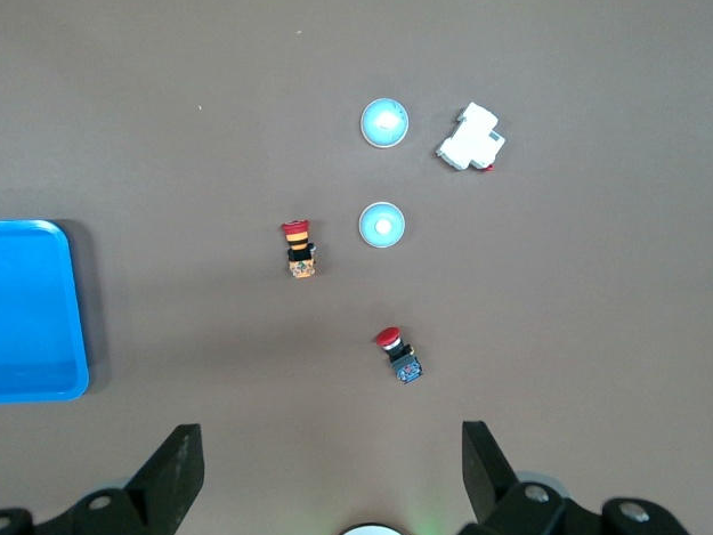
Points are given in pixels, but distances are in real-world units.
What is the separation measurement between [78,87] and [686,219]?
87.1 centimetres

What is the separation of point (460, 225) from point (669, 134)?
315 mm

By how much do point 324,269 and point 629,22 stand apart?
531 millimetres

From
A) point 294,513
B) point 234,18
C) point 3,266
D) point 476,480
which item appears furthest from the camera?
point 294,513

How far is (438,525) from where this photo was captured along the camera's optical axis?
0.712 meters

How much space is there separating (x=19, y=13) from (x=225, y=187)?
1.117 ft

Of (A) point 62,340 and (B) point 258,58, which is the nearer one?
(B) point 258,58

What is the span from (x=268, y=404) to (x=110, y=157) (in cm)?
42.2

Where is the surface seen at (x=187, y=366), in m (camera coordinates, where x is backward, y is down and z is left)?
(-0.664, 0.149, 0.254)

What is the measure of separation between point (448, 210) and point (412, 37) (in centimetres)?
23.8

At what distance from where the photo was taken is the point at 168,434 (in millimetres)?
682

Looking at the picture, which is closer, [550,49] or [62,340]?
[550,49]

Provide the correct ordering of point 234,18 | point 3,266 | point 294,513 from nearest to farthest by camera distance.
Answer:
point 234,18 < point 3,266 < point 294,513

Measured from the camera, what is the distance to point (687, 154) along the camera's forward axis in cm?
61.2

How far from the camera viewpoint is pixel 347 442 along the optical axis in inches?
27.00

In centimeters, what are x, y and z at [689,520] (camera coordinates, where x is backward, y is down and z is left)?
(-71.1, 41.5, -54.5)

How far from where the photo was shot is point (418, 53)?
591mm

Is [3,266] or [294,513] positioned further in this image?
[294,513]

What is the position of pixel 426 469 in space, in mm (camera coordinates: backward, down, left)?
(-695, 321, -111)

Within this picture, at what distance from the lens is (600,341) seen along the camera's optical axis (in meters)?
0.659

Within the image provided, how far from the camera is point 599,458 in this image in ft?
2.270

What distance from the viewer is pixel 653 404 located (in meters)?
0.676

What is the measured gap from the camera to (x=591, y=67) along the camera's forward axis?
1.945 ft
